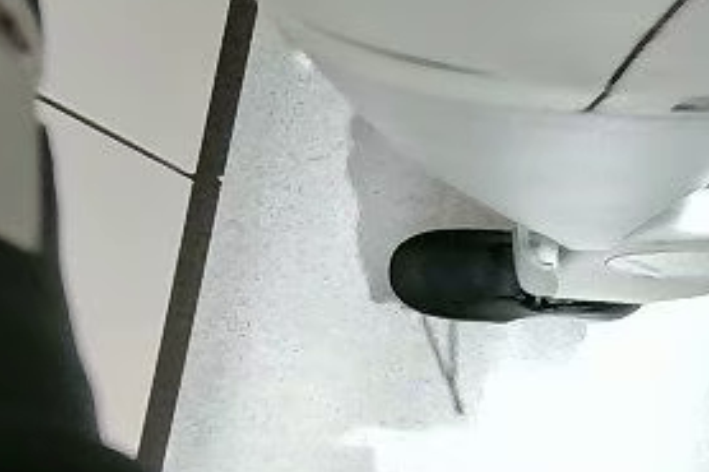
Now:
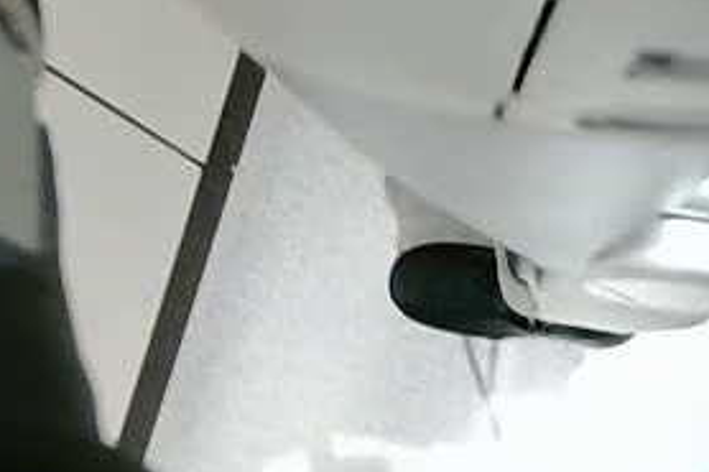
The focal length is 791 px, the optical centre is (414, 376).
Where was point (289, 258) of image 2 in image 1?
[286, 260]
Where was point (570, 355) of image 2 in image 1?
[576, 330]
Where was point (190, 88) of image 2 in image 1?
[172, 99]
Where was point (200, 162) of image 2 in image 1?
[189, 173]
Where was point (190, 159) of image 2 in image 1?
[179, 172]
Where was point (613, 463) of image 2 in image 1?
[630, 431]
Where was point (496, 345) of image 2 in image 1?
[503, 328]
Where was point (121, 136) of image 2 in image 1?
[112, 158]
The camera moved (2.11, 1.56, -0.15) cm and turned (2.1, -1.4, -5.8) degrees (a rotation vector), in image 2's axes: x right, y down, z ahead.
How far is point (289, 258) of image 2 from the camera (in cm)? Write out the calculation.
Match in image 1: (286, 260)
Lens distortion: small
Without the rotation = (286, 260) rotated by (-2.1, 1.4, 5.8) degrees = (317, 279)
Parallax in x = 317 - 289 = 28 px
Pixels from centre = 317 - 414 = -97 px
Depth = (focal length * move right - pixels from centre * move ahead) / parallax = (791 * 2.11 - (-97) * (-0.15)) / 28 = (1669.01 - 14.55) / 28 = 1654.46 / 28 = 59.1 cm
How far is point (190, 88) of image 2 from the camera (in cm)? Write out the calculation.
Match in image 1: (172, 99)
Lens distortion: small
Without the rotation = (172, 99) rotated by (-2.1, 1.4, 5.8) degrees = (223, 111)
Parallax in x = 223 - 190 = 33 px
Pixels from centre = 223 - 414 = -191 px
Depth = (focal length * move right - pixels from centre * move ahead) / parallax = (791 * 2.11 - (-191) * (-0.15)) / 33 = (1669.01 - 28.65) / 33 = 1640.36 / 33 = 49.7 cm
